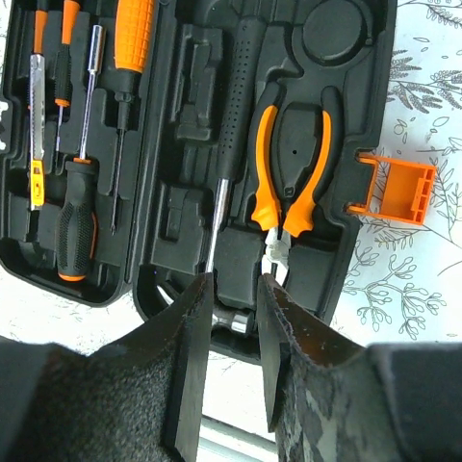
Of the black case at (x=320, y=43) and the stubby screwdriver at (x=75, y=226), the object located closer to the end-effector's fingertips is the black case.
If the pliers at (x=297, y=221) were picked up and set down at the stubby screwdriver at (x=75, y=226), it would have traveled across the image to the left.
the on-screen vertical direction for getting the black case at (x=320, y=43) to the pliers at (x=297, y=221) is down
